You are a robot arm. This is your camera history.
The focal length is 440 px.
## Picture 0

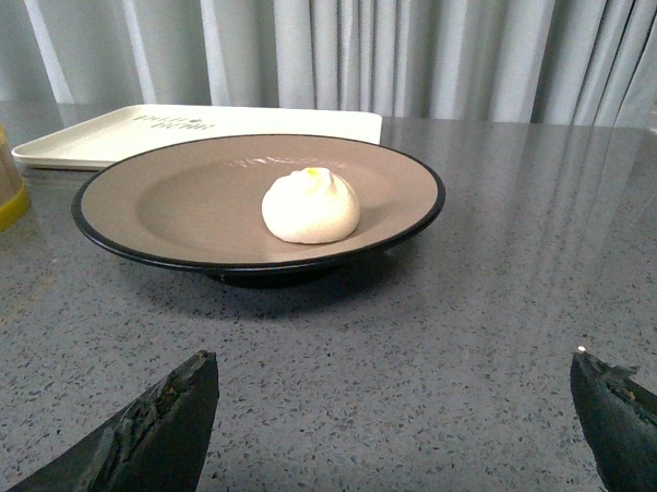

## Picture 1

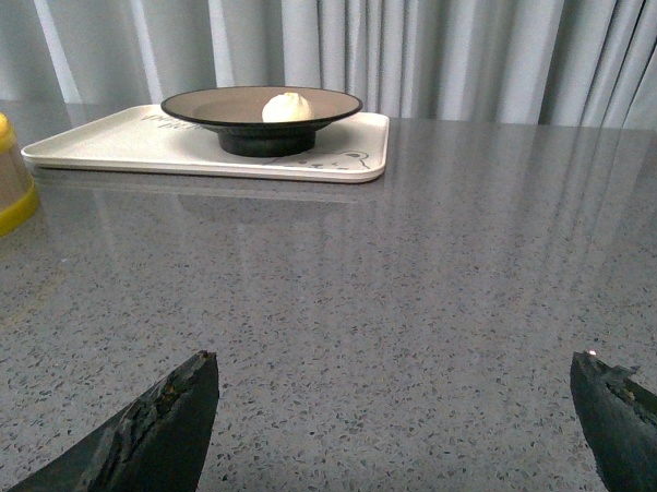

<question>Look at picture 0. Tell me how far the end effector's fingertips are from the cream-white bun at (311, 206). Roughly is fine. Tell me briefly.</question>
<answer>The gap is 6in.</answer>
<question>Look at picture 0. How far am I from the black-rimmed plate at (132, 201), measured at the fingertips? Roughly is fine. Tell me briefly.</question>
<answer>Roughly 9in.</answer>
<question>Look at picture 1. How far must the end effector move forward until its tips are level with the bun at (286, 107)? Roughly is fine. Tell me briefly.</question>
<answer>Close to 16in.</answer>
